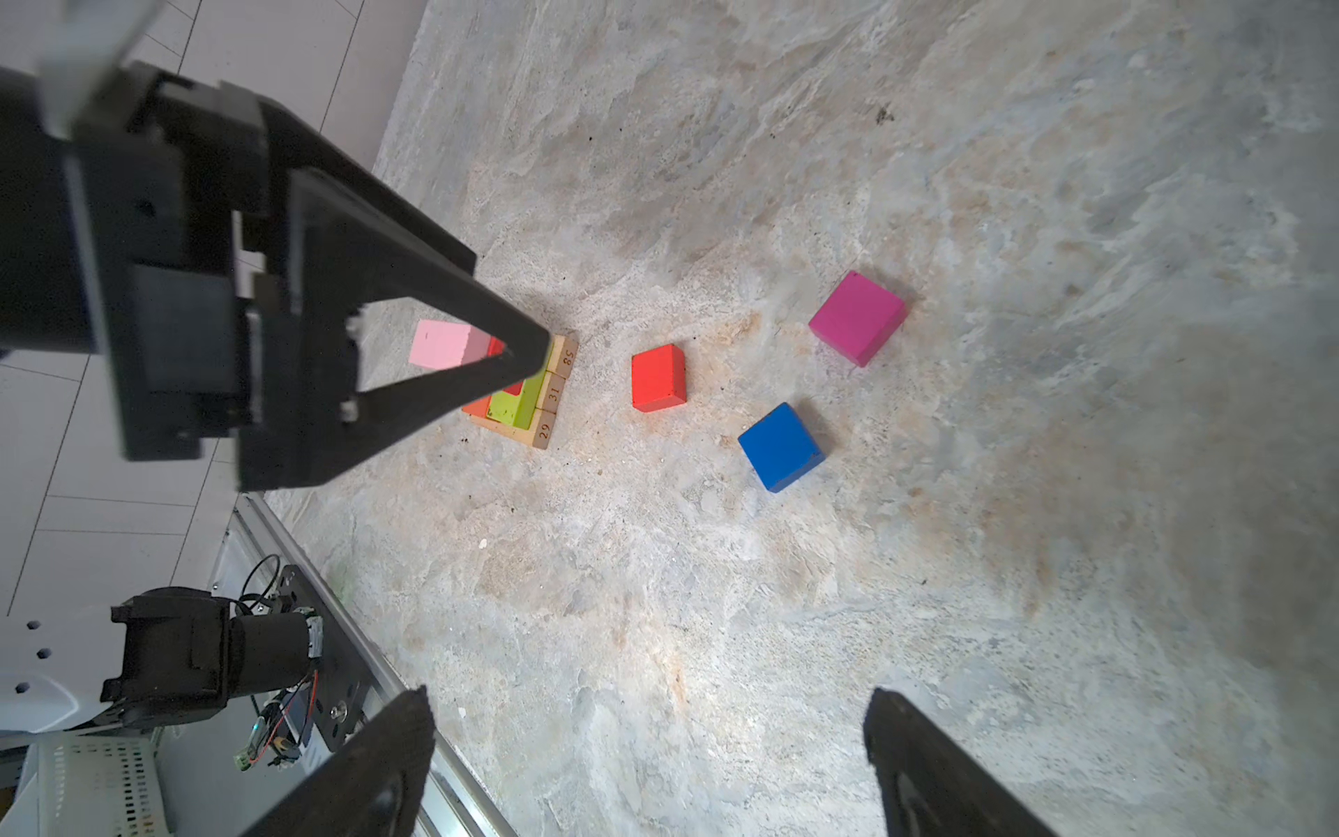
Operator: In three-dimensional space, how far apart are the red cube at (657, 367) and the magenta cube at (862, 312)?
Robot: about 4.3 inches
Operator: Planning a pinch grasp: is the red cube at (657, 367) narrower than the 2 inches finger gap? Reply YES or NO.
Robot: YES
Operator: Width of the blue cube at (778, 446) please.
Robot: about 1.2 inches
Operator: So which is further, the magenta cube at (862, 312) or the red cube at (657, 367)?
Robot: the red cube
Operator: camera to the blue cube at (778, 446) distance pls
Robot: about 8.9 inches
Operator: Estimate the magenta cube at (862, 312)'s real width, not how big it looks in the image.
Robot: about 1.3 inches
